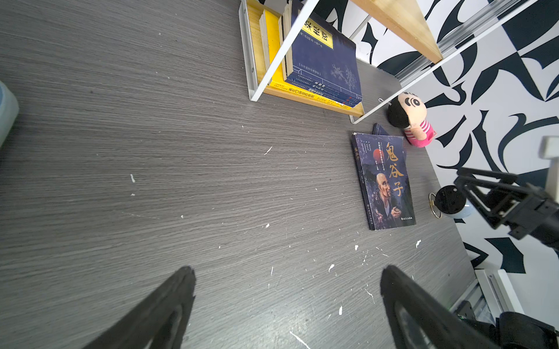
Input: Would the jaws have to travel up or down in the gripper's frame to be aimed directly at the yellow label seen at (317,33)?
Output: Up
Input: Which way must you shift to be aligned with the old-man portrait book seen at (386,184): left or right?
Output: Right
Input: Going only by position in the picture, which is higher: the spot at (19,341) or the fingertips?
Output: The fingertips
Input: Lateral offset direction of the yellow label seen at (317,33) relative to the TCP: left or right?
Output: Right
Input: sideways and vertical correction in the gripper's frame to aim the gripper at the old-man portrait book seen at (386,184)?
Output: Right: 24.0 centimetres, down: 15.4 centimetres
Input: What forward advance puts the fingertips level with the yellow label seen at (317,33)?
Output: About 37.6 centimetres
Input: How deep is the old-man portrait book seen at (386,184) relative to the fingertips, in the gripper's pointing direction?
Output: About 33.3 centimetres
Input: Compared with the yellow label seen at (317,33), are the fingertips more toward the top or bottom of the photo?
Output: Bottom
